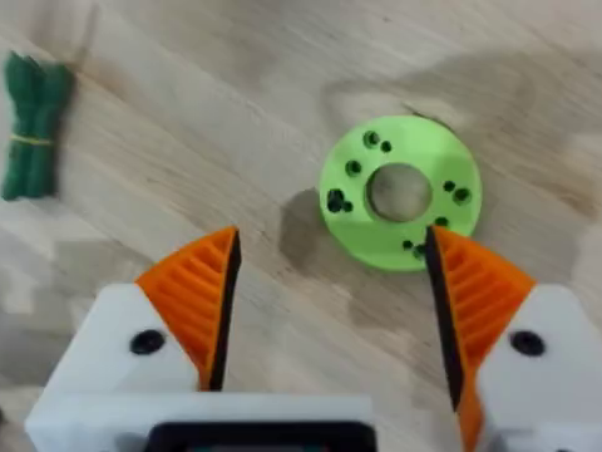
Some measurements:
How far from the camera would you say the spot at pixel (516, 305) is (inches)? 4.7
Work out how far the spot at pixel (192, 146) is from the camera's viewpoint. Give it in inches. 11.8
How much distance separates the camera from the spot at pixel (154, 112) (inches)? 11.9
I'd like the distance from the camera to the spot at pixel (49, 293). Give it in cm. 35.8
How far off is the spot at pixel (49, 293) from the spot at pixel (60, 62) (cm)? 16.9
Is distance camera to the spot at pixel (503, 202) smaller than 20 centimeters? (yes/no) No
